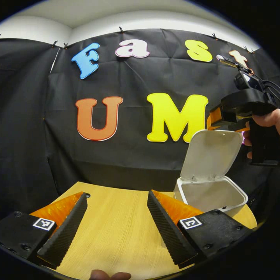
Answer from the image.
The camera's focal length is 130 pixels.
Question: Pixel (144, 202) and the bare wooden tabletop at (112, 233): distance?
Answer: 0.245 m

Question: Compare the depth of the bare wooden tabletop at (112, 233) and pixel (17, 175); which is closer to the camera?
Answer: The bare wooden tabletop at (112, 233)

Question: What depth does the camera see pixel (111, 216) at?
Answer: 0.409 m

